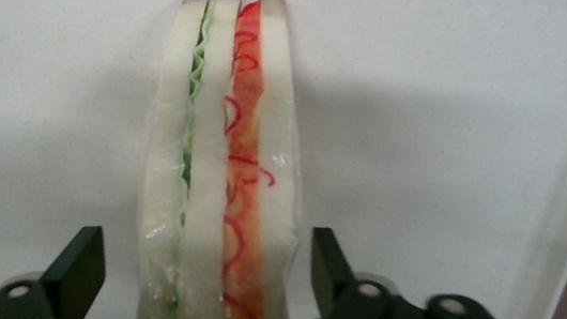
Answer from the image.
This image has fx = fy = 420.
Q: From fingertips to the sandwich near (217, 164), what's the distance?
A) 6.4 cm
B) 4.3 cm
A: B
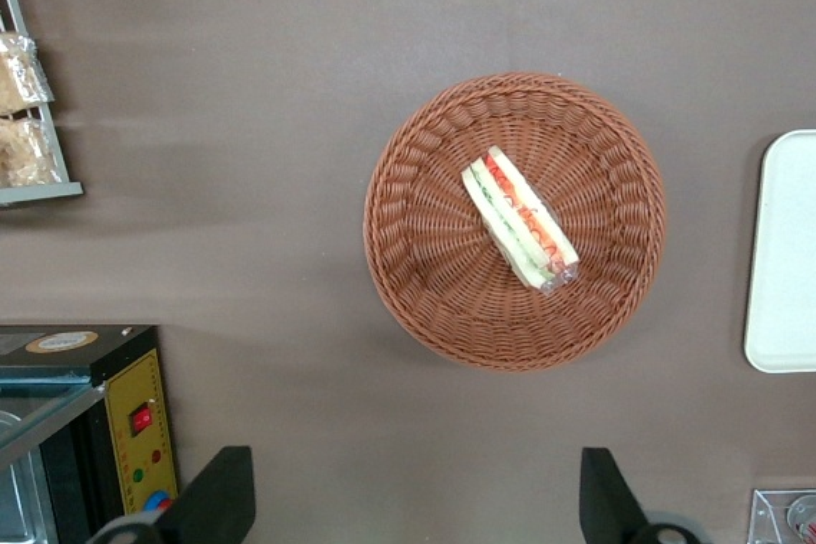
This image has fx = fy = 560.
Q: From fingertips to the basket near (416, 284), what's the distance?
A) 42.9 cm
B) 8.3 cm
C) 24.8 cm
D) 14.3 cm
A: A
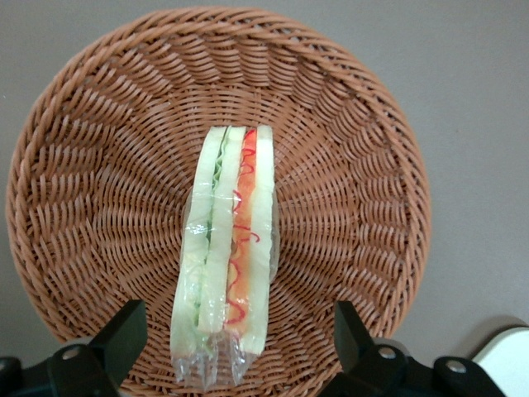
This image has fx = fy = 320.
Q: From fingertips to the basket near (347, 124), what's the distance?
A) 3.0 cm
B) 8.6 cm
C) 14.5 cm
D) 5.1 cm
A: C
